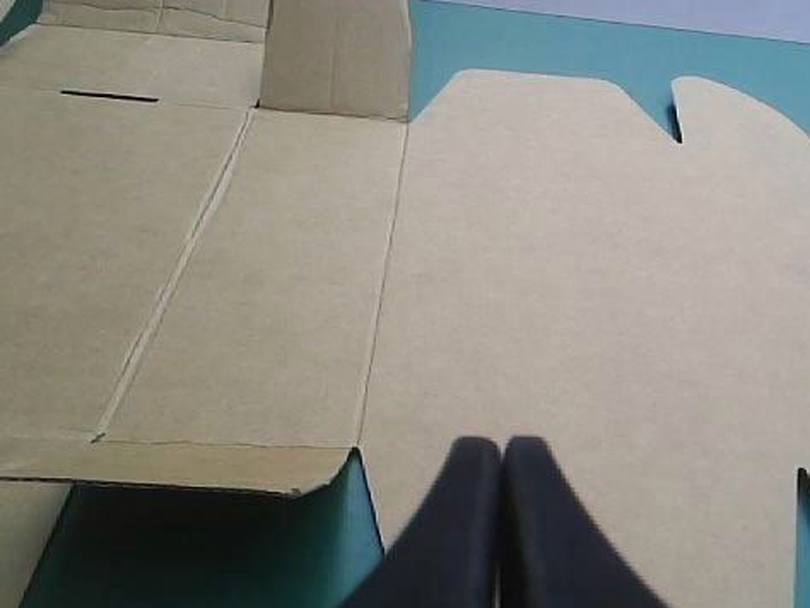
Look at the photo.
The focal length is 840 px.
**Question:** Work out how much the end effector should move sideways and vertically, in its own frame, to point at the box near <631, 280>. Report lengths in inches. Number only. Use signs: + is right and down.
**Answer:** [2.7, 3.1]

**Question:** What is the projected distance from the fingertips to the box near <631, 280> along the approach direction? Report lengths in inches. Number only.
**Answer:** 11.4

